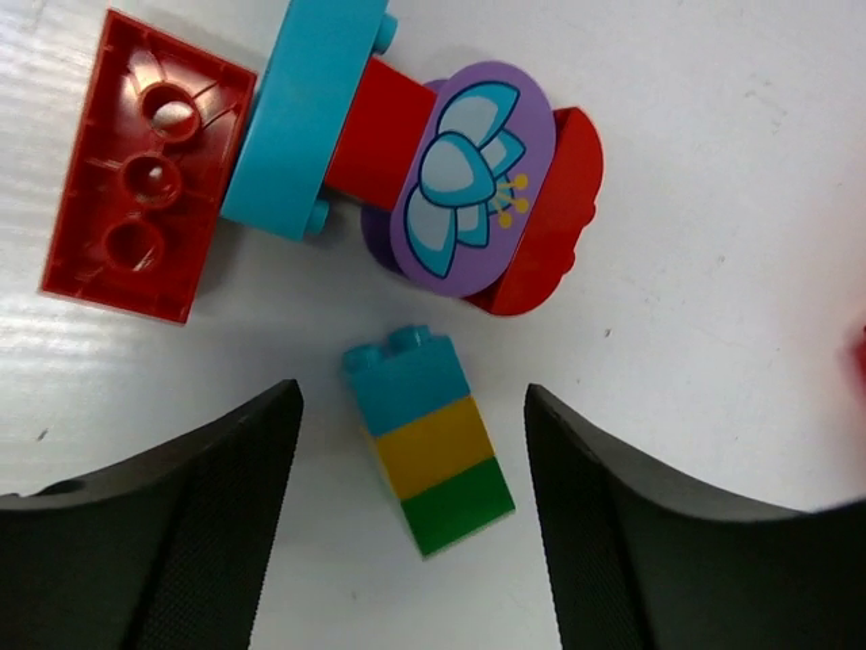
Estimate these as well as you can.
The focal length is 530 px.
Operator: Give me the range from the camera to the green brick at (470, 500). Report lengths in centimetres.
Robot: 15.2 centimetres
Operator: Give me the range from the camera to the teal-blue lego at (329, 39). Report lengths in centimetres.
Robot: 11.8 centimetres
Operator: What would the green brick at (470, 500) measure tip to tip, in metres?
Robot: 0.030 metres
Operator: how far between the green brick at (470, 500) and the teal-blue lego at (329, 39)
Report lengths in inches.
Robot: 4.9 inches
